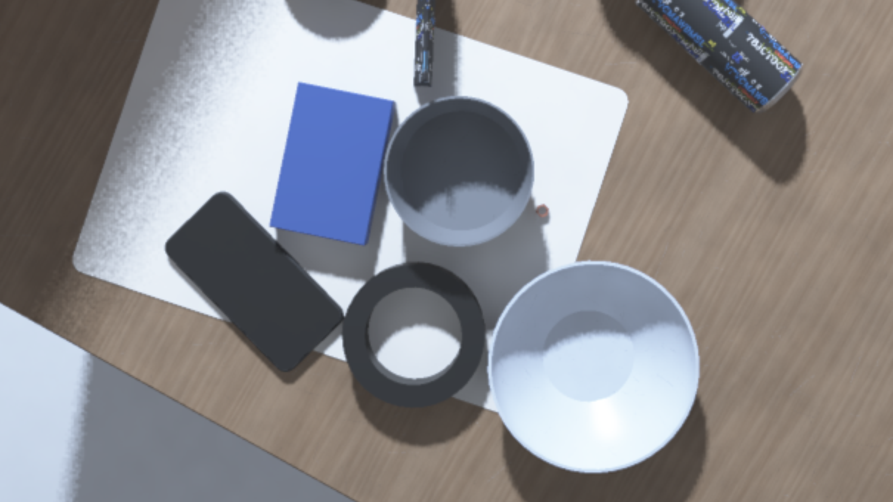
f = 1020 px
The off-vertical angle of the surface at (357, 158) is 90 deg.
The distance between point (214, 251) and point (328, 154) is 122 millimeters.
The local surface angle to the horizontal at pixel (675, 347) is 47 deg.
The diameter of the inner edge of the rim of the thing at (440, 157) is 110 millimeters.
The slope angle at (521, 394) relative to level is 41 deg.
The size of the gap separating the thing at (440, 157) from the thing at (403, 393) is 25 millimeters.
